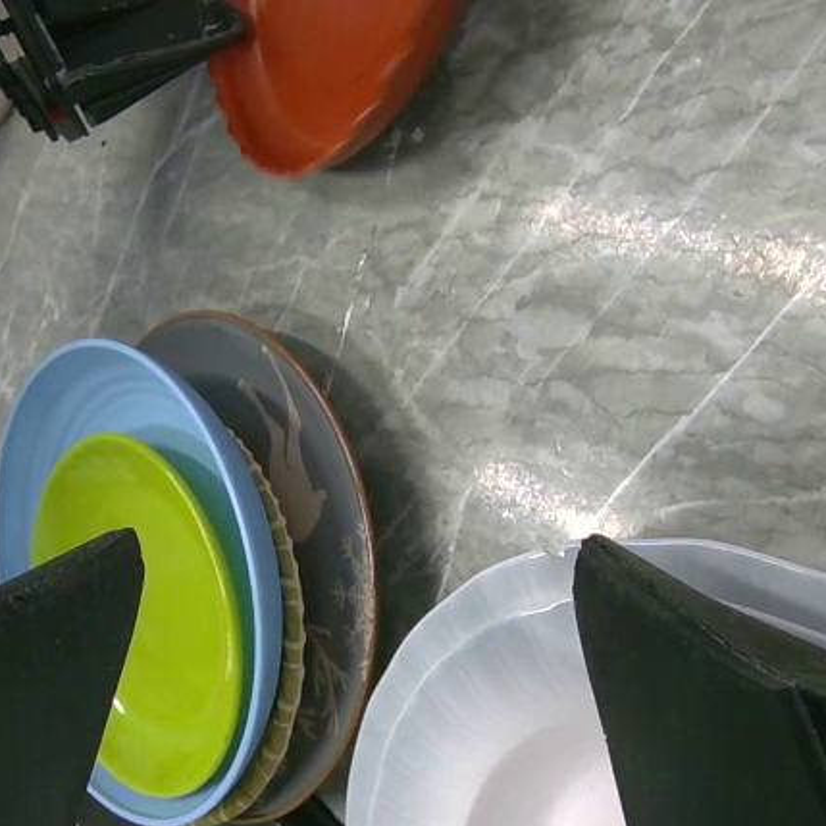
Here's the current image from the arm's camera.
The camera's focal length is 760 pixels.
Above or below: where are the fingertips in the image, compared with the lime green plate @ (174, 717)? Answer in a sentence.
The fingertips appear above the lime green plate @ (174, 717) in the image.

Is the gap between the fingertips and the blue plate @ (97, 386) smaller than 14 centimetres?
No.

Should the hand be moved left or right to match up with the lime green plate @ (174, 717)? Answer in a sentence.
In the photo, the lime green plate @ (174, 717) is found to the left of the gripper.

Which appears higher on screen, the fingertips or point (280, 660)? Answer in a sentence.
In the image, the fingertips appear higher than point (280, 660).

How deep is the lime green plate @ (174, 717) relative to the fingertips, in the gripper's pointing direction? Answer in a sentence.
To be level with the lime green plate @ (174, 717), the gripper must still advance 3.5 centimetres.

